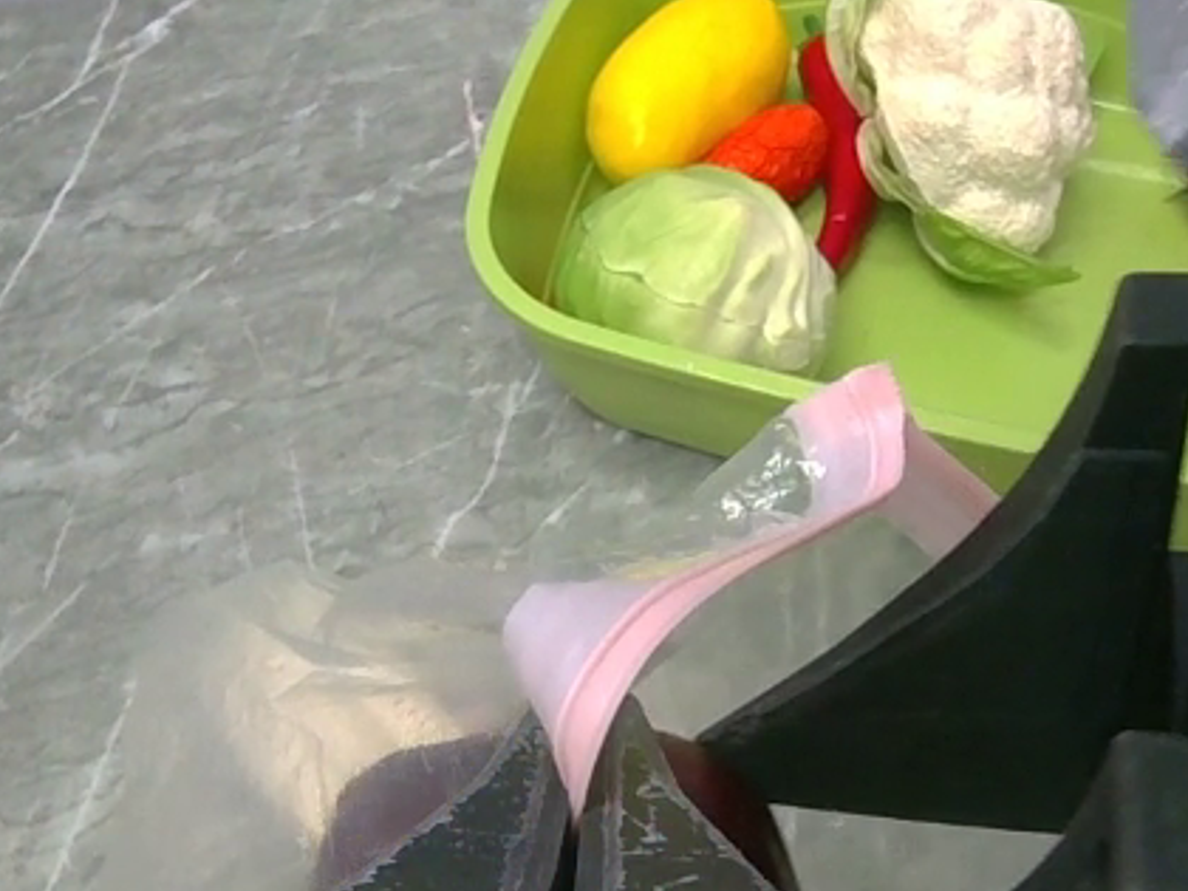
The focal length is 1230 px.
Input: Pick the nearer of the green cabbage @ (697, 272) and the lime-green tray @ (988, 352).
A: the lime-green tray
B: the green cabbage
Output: B: the green cabbage
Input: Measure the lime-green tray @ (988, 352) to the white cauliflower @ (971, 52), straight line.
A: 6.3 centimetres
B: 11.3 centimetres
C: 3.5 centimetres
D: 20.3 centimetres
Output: B: 11.3 centimetres
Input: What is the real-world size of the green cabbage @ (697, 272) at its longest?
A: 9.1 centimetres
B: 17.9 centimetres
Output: A: 9.1 centimetres
